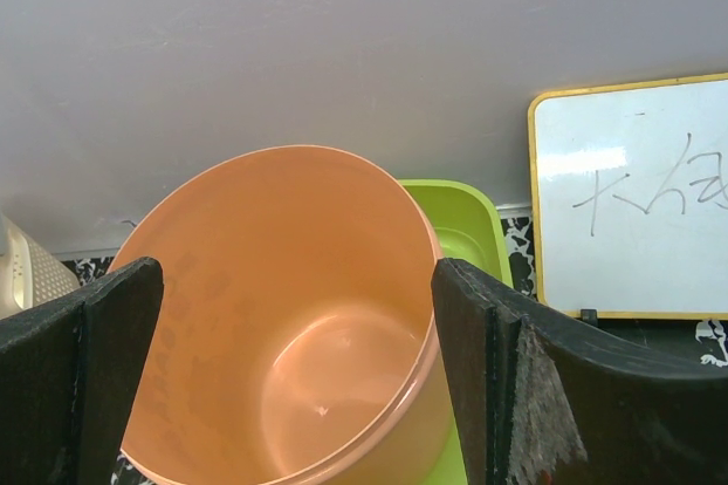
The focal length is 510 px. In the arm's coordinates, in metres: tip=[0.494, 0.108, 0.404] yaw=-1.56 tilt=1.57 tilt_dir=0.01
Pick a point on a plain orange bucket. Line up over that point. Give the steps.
Plain orange bucket: pixel (293, 396)
Spot straight below the gripper: (391, 416)
Error right in the image: about -0.136 m
Error up in the image: about 0.101 m
Image right, in the arm's axes = (cos(yaw), sin(yaw)) = (cos(-1.56), sin(-1.56)) = (0.011, -1.000)
Image up, in the arm's axes = (-sin(yaw), cos(yaw)) = (1.000, 0.011)
Move = error right * image right + error up * image up = -0.136 * (0.011, -1.000) + 0.101 * (1.000, 0.011) = (0.100, 0.137) m
Goal = tip + move = (0.494, 0.108) + (0.100, 0.137) = (0.594, 0.245) m
Distance to move = sqrt(0.100^2 + 0.137^2) = 0.170 m
Lined up already (within 0.02 m)? 0.170 >= 0.02, so no
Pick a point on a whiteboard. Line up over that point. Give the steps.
Whiteboard: pixel (675, 162)
Spot straight below the gripper: (391, 416)
Error right in the image: about 0.253 m
Error up in the image: about 0.227 m
Image right, in the arm's axes = (cos(yaw), sin(yaw)) = (cos(-1.56), sin(-1.56)) = (0.011, -1.000)
Image up, in the arm's axes = (-sin(yaw), cos(yaw)) = (1.000, 0.011)
Move = error right * image right + error up * image up = 0.253 * (0.011, -1.000) + 0.227 * (1.000, 0.011) = (0.230, -0.251) m
Goal = tip + move = (0.494, 0.108) + (0.230, -0.251) = (0.724, -0.143) m
Distance to move = sqrt(0.230^2 + (-0.251)^2) = 0.340 m
Lined up already (within 0.02 m)? 0.340 >= 0.02, so no
